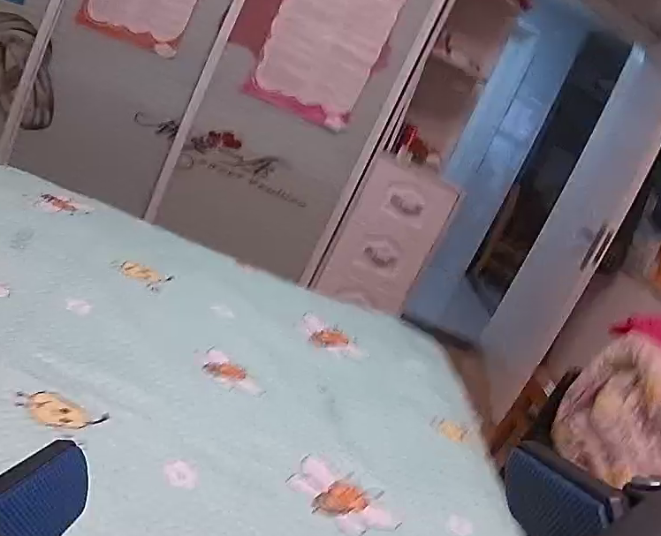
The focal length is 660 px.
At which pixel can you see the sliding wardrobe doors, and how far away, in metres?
(166, 24), 2.305 metres

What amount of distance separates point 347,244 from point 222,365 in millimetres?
1451

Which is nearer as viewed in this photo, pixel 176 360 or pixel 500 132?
pixel 176 360

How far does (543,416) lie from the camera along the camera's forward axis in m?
1.869

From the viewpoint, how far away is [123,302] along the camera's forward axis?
1255 mm

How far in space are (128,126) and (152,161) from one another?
0.166m

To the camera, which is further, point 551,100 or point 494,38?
point 551,100

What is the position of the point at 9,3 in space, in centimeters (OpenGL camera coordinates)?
(-123.5, 104.1, -219.9)

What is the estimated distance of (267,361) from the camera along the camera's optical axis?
4.281 ft

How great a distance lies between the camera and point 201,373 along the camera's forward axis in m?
1.158

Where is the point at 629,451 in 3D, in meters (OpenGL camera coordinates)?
(0.742, -0.446, -1.463)

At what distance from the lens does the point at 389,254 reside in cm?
264.3

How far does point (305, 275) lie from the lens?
8.638ft

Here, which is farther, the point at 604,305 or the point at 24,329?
the point at 604,305

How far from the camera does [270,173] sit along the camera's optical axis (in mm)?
2510

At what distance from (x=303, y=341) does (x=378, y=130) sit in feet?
4.118

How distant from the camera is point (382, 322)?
1.781 metres

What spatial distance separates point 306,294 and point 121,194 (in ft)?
3.756
